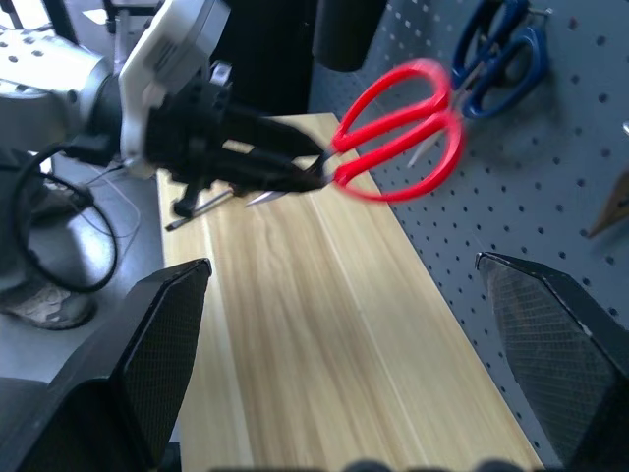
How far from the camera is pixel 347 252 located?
443 millimetres

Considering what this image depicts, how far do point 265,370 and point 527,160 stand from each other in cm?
27.3

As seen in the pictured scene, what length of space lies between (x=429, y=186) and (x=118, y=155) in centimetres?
18.3

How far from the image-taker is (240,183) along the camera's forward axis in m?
0.241

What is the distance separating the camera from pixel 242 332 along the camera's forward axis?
0.366 meters

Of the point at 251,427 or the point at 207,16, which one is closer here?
the point at 207,16

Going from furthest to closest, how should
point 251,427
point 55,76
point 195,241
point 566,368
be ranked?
point 195,241, point 251,427, point 55,76, point 566,368

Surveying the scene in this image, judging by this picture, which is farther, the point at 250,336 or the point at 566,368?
the point at 250,336

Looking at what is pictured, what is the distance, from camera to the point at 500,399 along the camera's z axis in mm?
354

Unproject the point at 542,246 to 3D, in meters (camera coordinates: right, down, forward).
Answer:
(0.172, 0.008, 0.285)

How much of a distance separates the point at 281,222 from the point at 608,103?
32.2 cm

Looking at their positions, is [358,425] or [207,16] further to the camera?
[358,425]

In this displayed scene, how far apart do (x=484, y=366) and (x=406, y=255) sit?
141 mm

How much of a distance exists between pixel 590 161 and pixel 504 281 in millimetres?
203

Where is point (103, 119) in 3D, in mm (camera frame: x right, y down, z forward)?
(-117, -66, 218)

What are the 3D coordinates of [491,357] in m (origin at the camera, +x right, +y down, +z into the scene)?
(0.171, 0.114, 0.361)

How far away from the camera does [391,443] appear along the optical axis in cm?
31.9

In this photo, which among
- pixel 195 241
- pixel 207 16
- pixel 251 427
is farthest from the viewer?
pixel 195 241

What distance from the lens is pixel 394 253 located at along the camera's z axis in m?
0.450

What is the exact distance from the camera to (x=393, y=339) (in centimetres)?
37.9

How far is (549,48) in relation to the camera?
24.7 centimetres

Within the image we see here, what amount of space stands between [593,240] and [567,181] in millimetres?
42

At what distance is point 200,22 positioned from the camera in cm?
16.7
